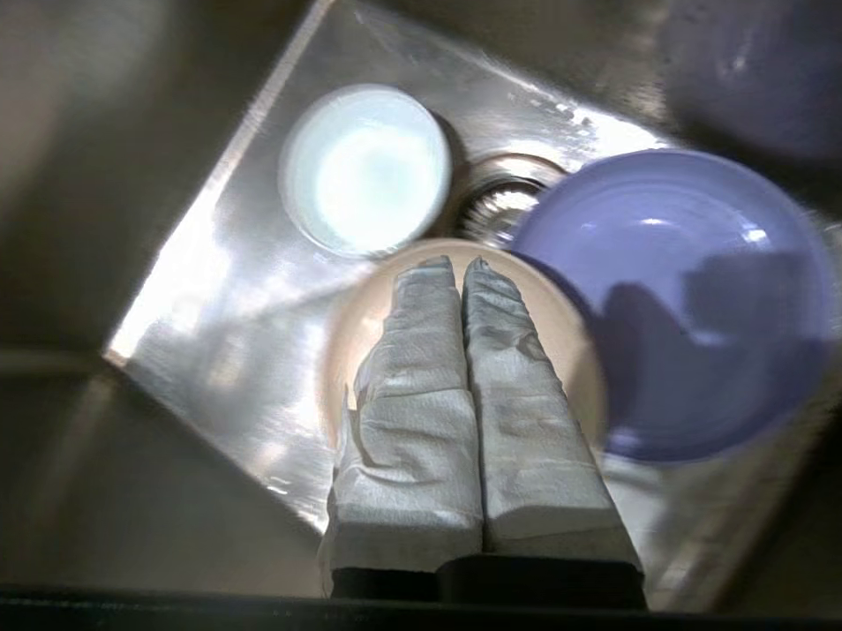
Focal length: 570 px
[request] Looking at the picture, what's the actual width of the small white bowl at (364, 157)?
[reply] 11.7 cm
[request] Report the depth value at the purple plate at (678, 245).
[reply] 36.8 cm
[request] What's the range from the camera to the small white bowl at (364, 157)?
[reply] 39.7 cm
